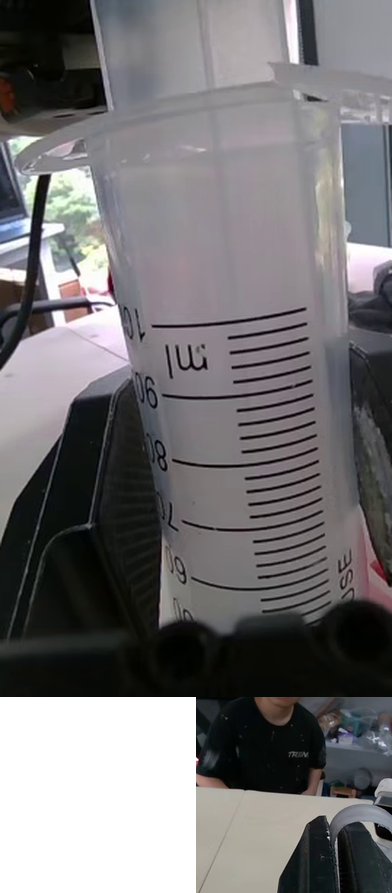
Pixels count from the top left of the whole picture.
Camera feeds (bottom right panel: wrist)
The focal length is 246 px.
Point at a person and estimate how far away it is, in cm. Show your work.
Position in the image: (271, 736)
Edge pixels: (215, 717), (319, 726)
Size in pixels = sqrt((319 - 215)^2 + (726 - 717)^2) = 104 px
Real size ≈ 40.1 cm
Depth = focal length * real size / size in pixels = 246 * 40.1 / 104 = 94.9 cm
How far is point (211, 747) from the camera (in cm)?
86.5
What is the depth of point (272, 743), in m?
0.917
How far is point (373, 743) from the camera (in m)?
1.474
